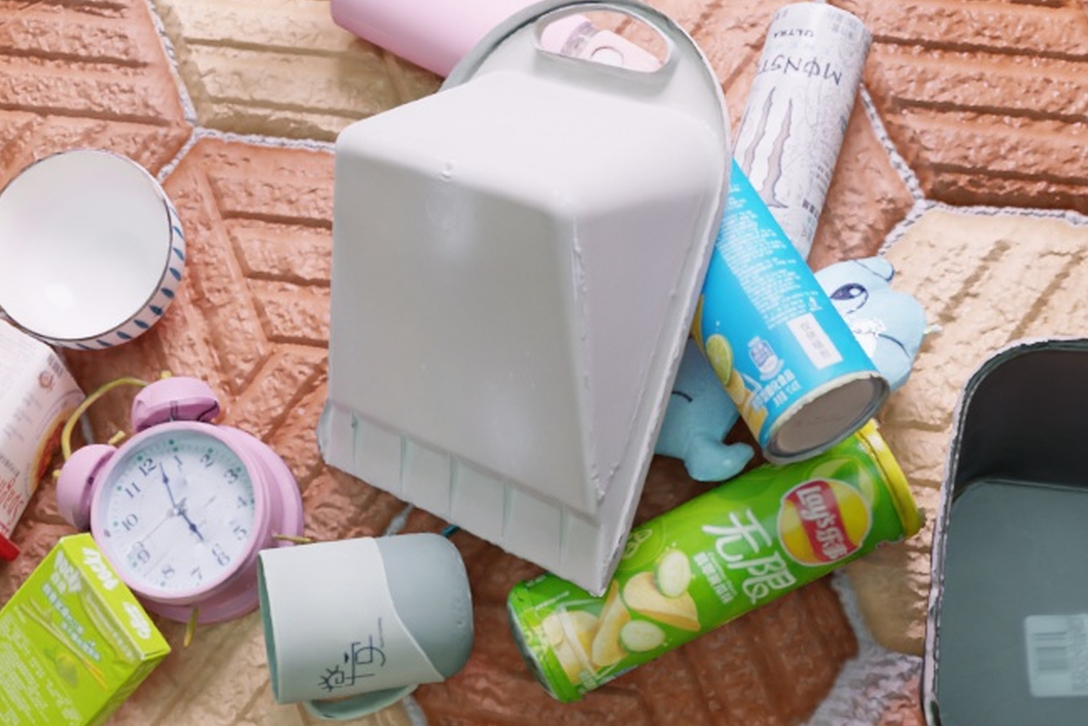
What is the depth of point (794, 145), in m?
0.83
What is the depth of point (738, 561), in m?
0.78
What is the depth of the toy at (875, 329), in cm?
83.1
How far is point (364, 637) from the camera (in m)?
0.80
